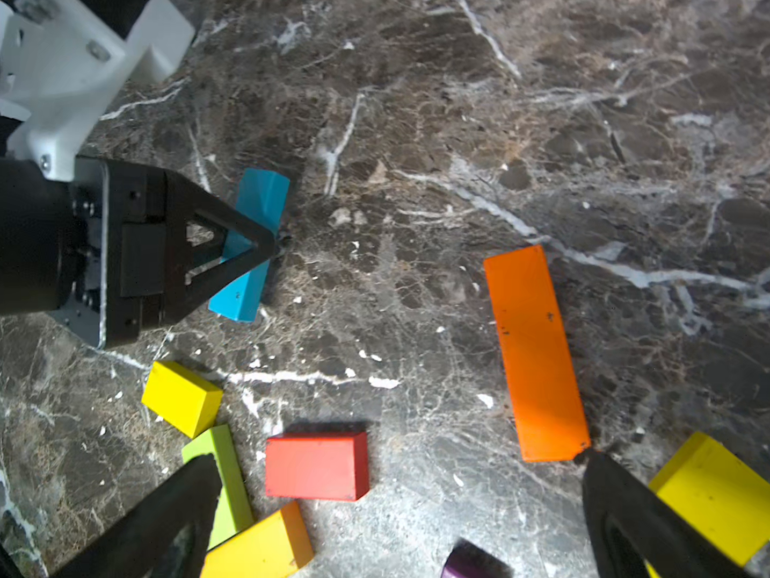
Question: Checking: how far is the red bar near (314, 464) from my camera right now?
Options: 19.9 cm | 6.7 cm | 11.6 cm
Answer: 19.9 cm

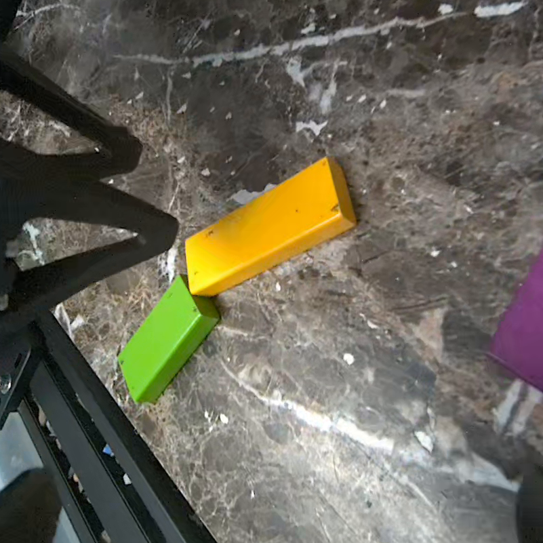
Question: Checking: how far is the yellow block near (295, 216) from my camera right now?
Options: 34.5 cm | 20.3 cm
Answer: 20.3 cm

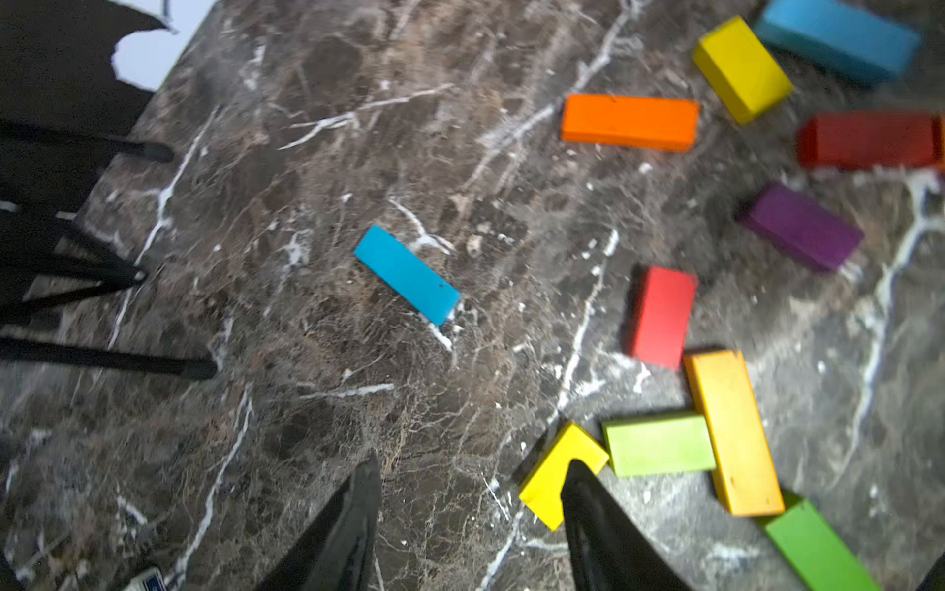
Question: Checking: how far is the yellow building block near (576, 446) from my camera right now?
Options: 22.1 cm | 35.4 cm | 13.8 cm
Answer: 22.1 cm

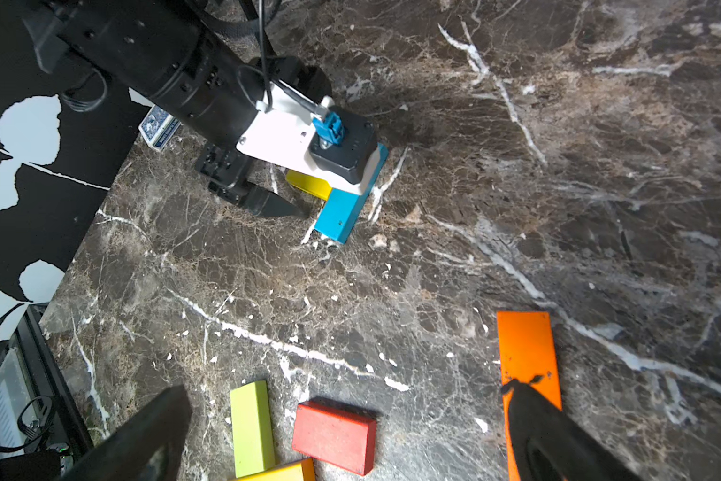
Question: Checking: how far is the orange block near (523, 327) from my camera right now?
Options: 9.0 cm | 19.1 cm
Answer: 19.1 cm

